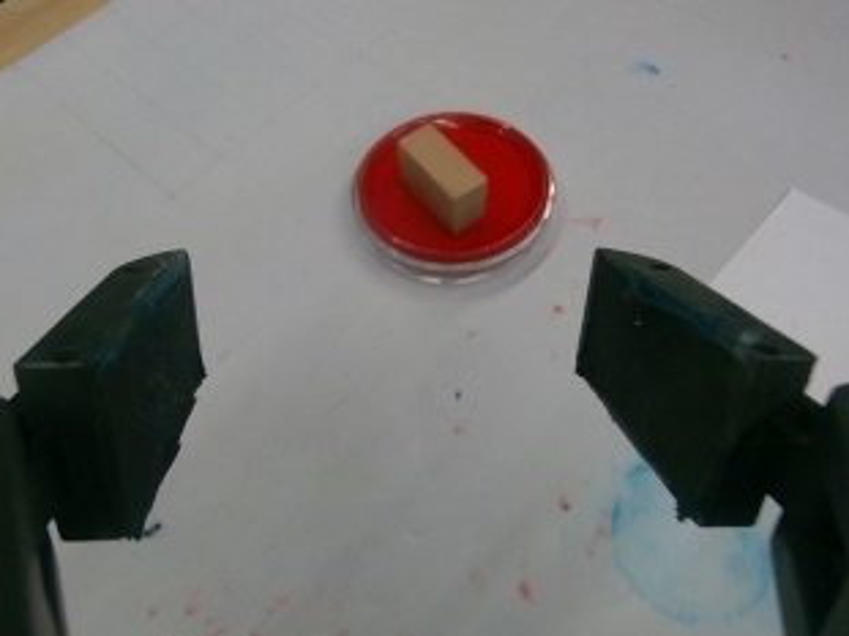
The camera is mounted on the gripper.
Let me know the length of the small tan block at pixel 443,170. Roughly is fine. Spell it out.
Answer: four centimetres
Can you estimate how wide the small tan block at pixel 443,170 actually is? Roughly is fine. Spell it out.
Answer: two centimetres
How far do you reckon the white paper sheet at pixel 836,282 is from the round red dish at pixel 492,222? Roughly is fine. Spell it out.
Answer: thirteen centimetres
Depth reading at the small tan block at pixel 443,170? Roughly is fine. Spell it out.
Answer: twenty-one centimetres
